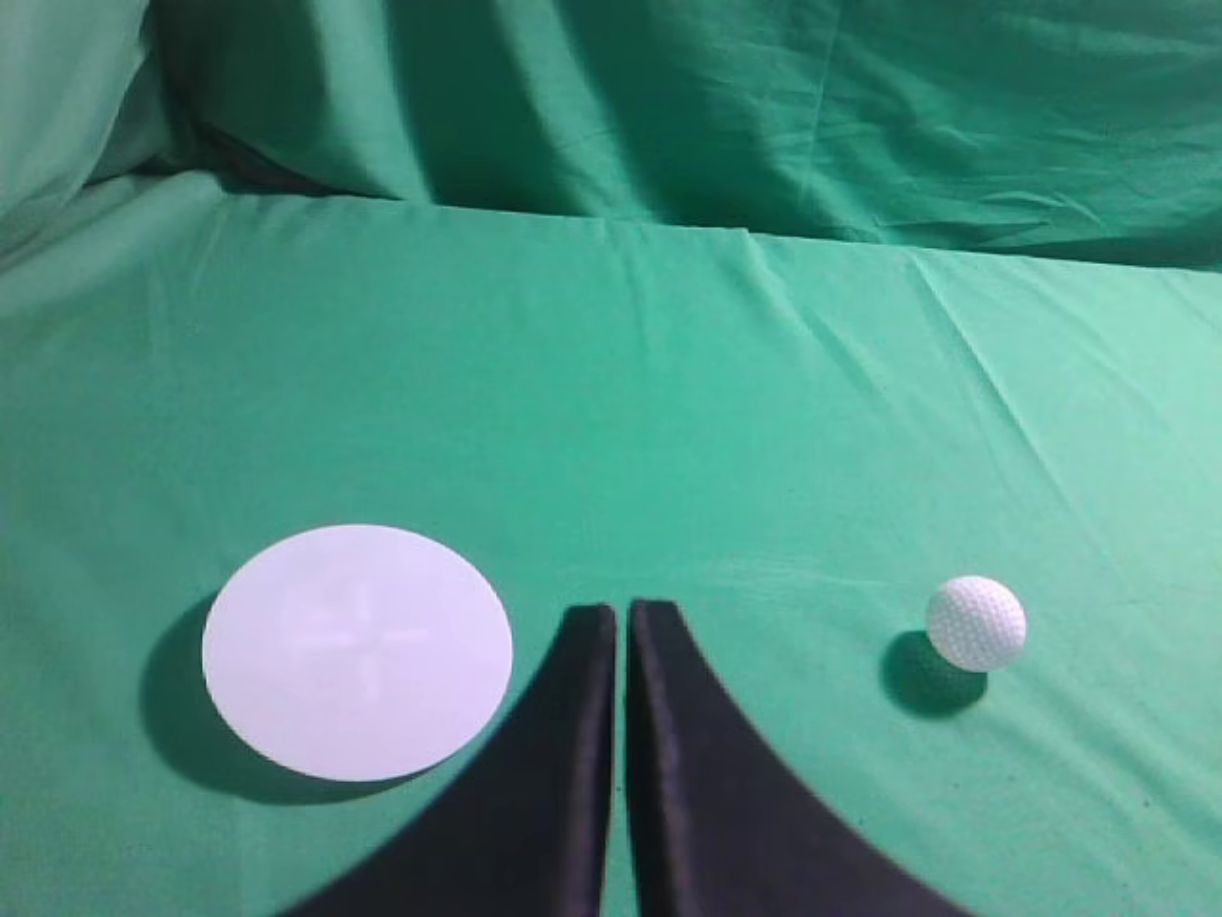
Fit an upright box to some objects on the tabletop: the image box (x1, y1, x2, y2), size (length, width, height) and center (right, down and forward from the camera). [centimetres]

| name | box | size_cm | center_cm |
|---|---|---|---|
| white ball | [926, 575, 1027, 672] | [3.8, 2.4, 4.0] | [15.1, 7.6, 40.3] |

